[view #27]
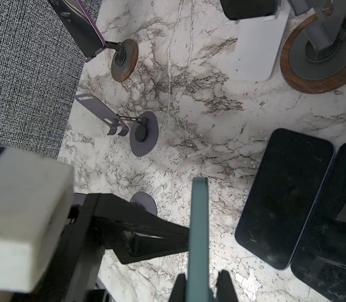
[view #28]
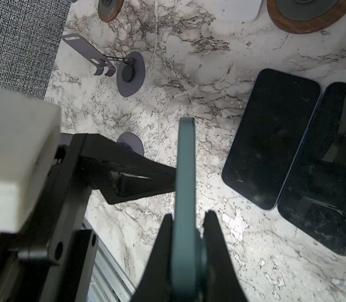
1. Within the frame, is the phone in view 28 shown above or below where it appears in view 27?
above
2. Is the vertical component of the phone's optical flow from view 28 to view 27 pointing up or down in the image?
down
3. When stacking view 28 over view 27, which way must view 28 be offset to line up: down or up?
down
